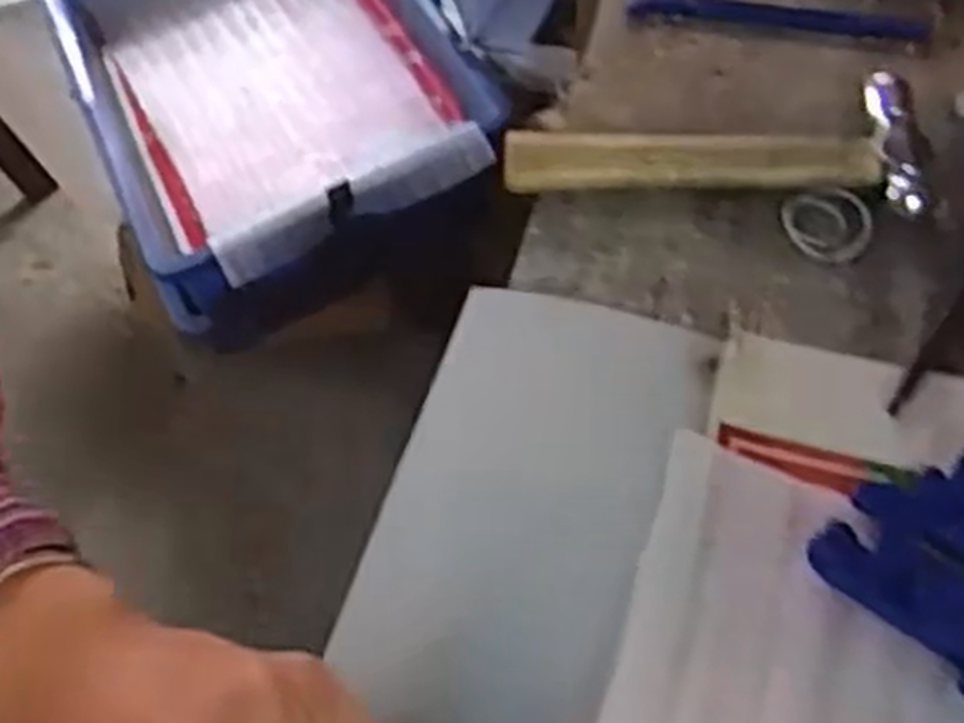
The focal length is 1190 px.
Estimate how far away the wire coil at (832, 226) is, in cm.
43.6
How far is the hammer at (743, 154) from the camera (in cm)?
45.1
